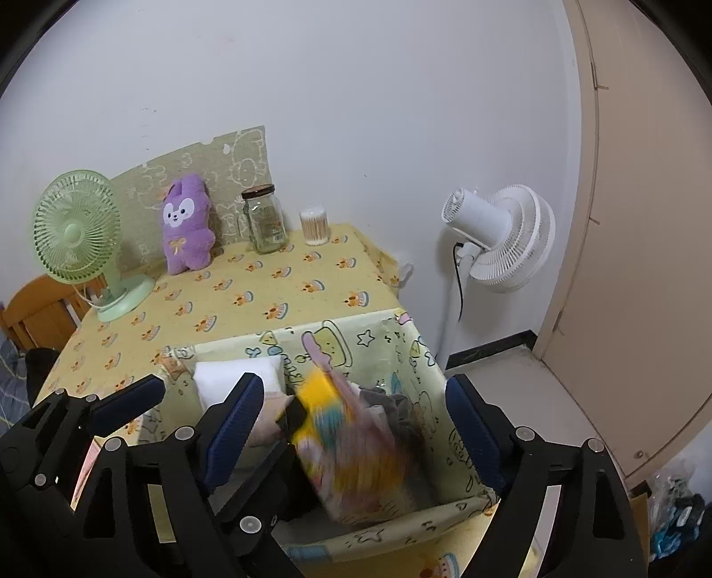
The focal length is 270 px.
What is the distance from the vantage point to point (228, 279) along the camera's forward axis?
0.481m

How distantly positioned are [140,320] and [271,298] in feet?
0.892

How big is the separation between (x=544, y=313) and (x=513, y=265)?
2.497 feet

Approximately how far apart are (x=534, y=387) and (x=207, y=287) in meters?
1.271

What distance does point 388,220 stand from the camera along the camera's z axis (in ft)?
2.281

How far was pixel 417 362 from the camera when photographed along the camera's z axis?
169 millimetres

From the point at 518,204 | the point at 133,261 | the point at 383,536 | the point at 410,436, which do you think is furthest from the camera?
the point at 133,261

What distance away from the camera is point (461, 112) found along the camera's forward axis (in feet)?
1.810

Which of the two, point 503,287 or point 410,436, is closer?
point 410,436

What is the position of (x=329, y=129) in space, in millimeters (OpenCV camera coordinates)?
(-55, -404, 537)

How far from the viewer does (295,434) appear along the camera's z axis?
133mm

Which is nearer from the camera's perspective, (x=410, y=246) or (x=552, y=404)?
(x=410, y=246)

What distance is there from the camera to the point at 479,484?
101 millimetres

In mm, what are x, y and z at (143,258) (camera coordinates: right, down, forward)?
(-581, -127, 584)

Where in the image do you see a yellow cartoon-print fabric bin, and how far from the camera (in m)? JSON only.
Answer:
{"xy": [356, 347], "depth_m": 0.208}

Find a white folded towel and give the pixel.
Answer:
[236, 378]

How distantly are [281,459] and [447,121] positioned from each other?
76.4 centimetres

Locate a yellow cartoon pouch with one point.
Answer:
[352,440]

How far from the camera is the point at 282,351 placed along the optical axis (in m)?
0.198

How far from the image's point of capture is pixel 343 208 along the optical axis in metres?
0.653
